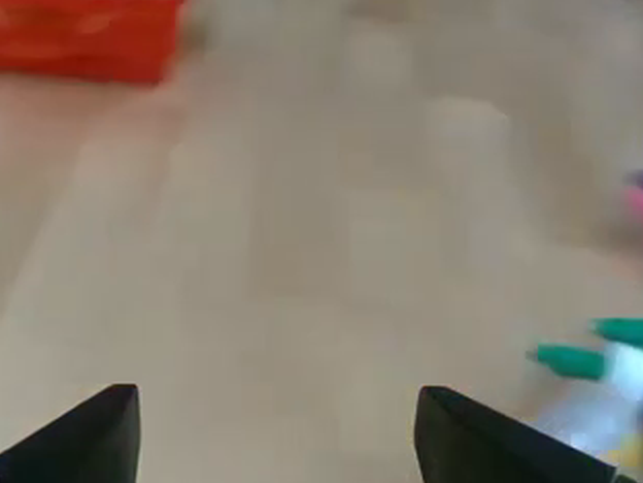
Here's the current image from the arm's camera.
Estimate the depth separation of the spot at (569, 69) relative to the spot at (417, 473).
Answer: 27.1 centimeters
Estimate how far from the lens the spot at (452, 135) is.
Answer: 41.5 centimeters
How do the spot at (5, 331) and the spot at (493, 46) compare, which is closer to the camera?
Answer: The spot at (5, 331)
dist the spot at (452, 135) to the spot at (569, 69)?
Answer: 14.6 centimeters
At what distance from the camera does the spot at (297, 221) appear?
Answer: 33.0 centimeters
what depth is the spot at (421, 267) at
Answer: 32.2 centimeters
